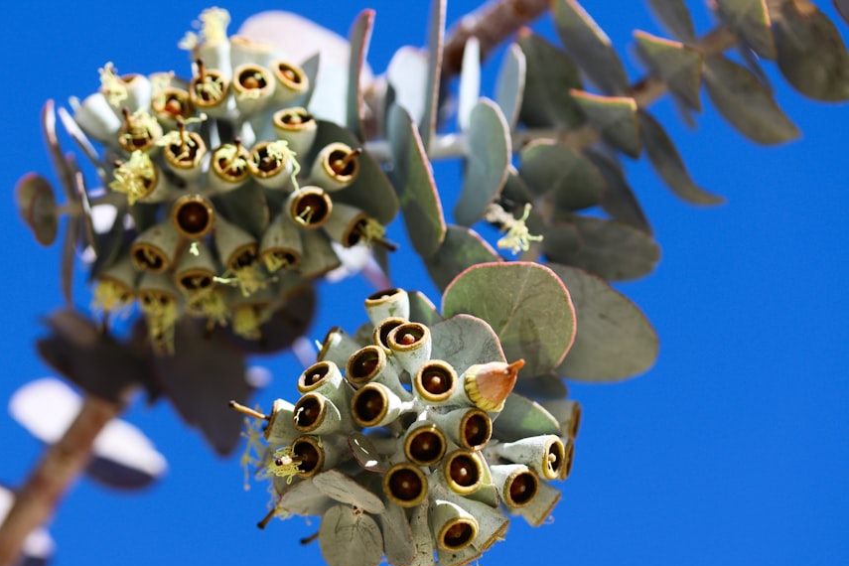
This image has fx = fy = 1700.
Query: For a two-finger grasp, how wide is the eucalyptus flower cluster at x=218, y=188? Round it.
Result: 6 centimetres
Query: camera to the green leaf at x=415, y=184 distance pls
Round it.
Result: 35 centimetres or so.
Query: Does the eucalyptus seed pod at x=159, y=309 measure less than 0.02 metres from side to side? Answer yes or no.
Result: Yes
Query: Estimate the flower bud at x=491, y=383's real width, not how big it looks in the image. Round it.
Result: 1 centimetre wide.
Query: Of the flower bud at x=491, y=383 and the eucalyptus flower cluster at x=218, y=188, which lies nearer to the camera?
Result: The flower bud, I think.
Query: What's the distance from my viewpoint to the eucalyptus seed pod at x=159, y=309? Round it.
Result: It's 37 centimetres away.
